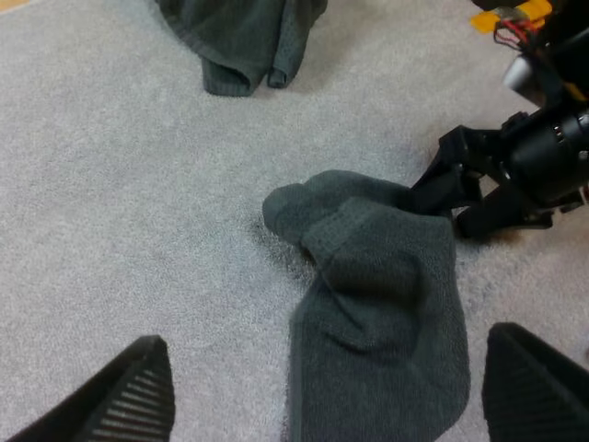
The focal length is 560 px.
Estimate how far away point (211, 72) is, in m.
0.539
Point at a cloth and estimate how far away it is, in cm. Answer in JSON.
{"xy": [379, 354], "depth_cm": 41.5}
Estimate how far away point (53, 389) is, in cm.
37.3
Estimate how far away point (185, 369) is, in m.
0.393
